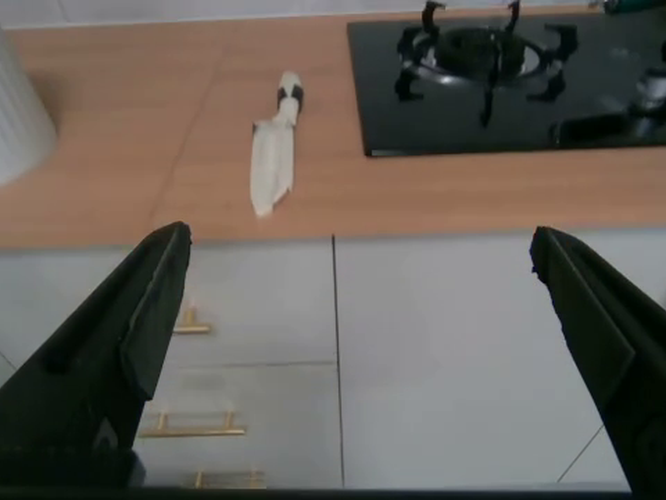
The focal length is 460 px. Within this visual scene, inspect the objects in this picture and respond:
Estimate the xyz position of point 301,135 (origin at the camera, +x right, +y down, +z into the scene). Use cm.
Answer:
(-3.4, -12.2, 48.4)

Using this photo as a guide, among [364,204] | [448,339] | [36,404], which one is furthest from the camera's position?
[448,339]

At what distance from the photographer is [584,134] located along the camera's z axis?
472 millimetres

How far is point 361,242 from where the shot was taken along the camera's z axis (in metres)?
0.444

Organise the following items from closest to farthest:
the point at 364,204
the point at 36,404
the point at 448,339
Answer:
the point at 36,404 < the point at 364,204 < the point at 448,339

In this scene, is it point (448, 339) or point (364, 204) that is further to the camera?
point (448, 339)

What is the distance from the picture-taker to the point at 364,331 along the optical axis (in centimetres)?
57.2

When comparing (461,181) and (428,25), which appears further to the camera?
(428,25)

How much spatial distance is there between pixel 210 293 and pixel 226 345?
0.368 feet

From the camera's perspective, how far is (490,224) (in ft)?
1.320

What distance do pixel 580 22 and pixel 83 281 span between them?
77.1 centimetres

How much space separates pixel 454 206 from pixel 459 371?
0.348 meters

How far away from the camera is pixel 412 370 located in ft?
2.153

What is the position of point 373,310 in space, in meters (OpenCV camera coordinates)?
(0.048, 0.072, 0.539)

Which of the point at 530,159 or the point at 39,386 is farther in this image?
the point at 530,159

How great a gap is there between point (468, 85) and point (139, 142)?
0.388 metres

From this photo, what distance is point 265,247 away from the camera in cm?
44.7

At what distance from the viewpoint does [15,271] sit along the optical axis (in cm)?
45.1

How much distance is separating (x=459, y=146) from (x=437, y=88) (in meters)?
0.124

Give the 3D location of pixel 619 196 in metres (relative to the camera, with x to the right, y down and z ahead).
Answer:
(0.260, -0.049, 0.410)

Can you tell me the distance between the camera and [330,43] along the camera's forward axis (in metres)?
0.665

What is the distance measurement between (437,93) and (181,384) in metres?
0.524

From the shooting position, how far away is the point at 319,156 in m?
0.457
